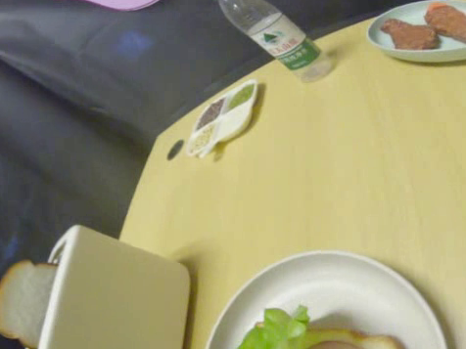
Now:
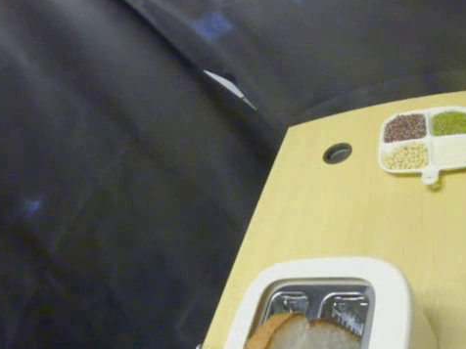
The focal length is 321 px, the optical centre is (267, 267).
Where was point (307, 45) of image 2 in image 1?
[148, 66]
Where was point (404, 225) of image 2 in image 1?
[193, 196]
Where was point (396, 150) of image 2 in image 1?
[199, 135]
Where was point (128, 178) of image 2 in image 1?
[43, 207]
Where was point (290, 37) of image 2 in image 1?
[133, 64]
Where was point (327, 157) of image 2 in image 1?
[169, 156]
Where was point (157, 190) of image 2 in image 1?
[66, 211]
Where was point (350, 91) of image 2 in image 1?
[196, 92]
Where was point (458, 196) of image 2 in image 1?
[231, 159]
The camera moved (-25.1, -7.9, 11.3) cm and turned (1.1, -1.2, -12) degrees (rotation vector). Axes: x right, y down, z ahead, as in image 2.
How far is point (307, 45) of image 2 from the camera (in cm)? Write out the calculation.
In image 1: (148, 66)
Lens distortion: too large to triangulate
Estimated depth ~ 52.7 cm
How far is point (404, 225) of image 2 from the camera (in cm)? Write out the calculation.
In image 1: (193, 196)
Lens distortion: too large to triangulate
Estimated depth ~ 37.7 cm
